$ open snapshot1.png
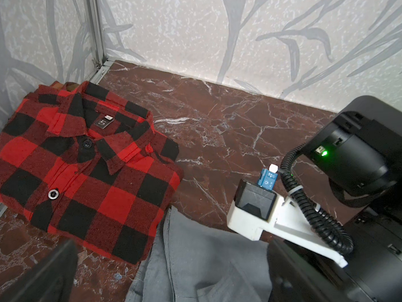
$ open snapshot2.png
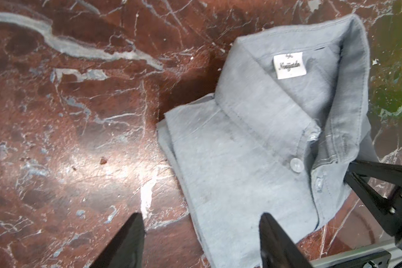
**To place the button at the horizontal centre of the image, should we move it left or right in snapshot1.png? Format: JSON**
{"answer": "right"}

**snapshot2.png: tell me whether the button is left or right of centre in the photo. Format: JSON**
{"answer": "right"}

